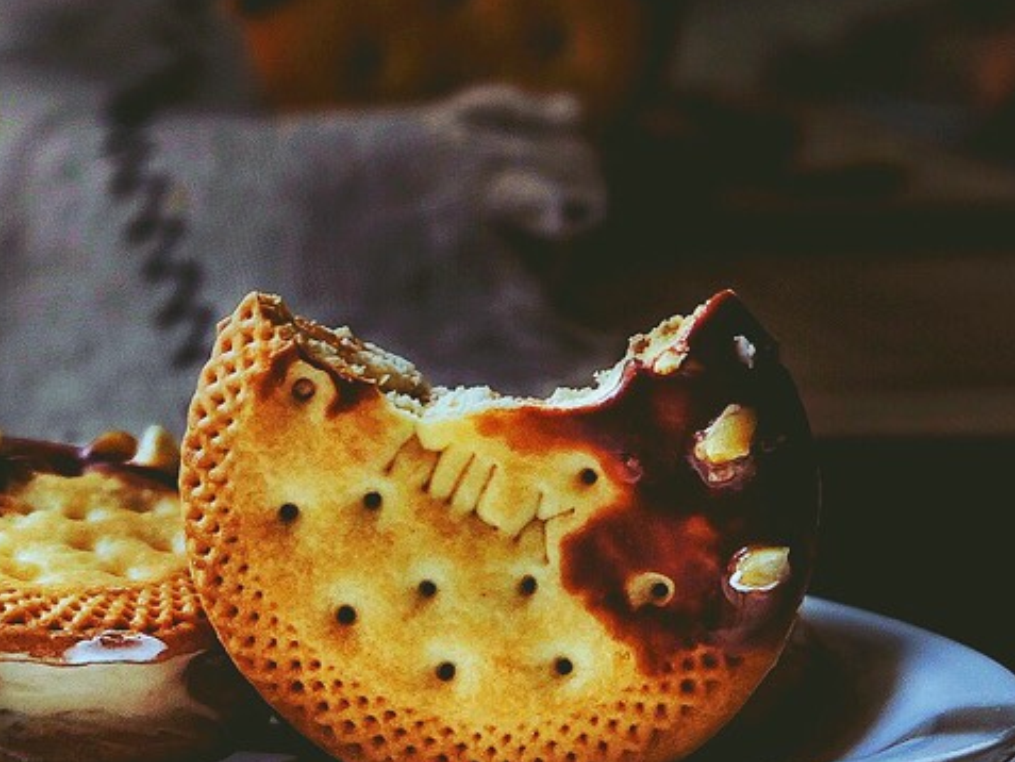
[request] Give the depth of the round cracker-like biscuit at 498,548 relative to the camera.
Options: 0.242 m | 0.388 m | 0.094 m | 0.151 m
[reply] 0.388 m
